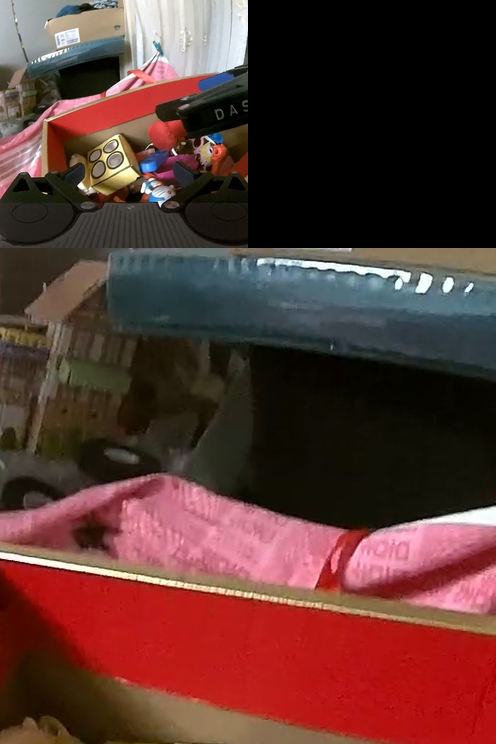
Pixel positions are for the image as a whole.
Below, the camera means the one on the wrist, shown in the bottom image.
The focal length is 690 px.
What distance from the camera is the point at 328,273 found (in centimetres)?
50.0

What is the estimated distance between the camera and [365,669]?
299 millimetres

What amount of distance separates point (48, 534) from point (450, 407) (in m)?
0.365

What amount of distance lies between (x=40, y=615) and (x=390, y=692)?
0.602 feet

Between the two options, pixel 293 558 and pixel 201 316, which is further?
pixel 201 316

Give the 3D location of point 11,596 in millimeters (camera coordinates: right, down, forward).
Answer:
(-125, 50, 352)

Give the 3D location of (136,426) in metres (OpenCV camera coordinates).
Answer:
(-0.118, -0.076, 0.735)

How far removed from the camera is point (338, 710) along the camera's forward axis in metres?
0.315

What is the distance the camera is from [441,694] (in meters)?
0.291

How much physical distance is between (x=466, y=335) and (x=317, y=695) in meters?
0.283

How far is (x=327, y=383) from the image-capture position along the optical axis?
64.0cm

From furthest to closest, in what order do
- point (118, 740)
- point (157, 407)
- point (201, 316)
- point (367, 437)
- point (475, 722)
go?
point (157, 407) > point (367, 437) > point (201, 316) > point (118, 740) > point (475, 722)

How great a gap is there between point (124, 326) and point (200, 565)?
0.244 metres

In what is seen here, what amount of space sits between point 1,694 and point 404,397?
0.431m

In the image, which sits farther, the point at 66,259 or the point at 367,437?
the point at 66,259

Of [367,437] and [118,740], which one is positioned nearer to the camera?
[118,740]

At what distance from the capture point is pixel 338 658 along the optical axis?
0.989 feet

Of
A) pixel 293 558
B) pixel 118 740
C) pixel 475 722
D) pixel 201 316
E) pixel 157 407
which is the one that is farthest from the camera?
pixel 157 407

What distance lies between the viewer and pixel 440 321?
0.472 m

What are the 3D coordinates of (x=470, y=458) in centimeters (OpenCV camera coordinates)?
(20.8, -3.8, 63.3)

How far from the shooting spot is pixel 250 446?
0.717 metres

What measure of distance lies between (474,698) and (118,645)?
0.577ft

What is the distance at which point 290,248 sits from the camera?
512 millimetres
